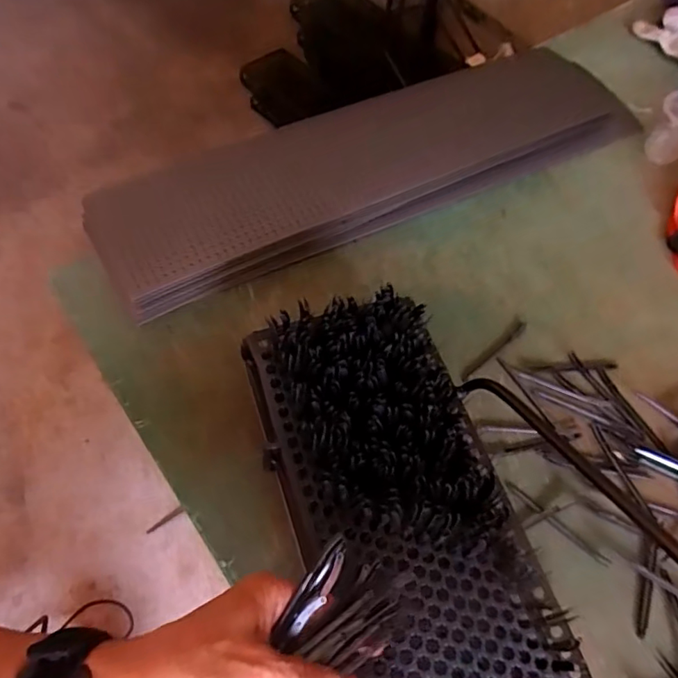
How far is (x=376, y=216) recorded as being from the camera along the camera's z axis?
59.3cm

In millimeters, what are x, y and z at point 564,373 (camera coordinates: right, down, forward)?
(219, 34, 531)

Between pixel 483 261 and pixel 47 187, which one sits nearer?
pixel 483 261

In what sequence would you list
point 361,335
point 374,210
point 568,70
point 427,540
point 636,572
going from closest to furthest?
1. point 427,540
2. point 361,335
3. point 636,572
4. point 374,210
5. point 568,70

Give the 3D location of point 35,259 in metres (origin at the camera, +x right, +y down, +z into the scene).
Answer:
(-0.667, -0.174, 1.166)

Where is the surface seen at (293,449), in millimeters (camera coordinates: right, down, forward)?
(-32, 78, 379)

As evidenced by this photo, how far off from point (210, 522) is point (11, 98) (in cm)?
146.8

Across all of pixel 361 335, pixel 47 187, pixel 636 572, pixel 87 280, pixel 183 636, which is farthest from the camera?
pixel 47 187

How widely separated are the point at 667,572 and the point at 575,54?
0.697 meters

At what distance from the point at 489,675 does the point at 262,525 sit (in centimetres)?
18.7

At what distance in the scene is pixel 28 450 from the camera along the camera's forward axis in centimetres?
98.6

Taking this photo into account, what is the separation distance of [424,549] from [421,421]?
83 mm

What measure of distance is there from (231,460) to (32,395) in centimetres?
77.1

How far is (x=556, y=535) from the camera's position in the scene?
0.453 m

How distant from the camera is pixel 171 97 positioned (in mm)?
1505

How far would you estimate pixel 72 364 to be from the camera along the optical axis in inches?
41.77

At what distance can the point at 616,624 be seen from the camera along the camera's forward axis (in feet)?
1.374

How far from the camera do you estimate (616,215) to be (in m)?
0.655

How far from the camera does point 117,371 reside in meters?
0.476

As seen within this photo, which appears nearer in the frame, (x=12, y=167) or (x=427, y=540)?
(x=427, y=540)

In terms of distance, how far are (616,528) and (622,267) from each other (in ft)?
0.982

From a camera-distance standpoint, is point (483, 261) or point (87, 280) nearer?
point (87, 280)

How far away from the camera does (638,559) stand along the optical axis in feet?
1.475
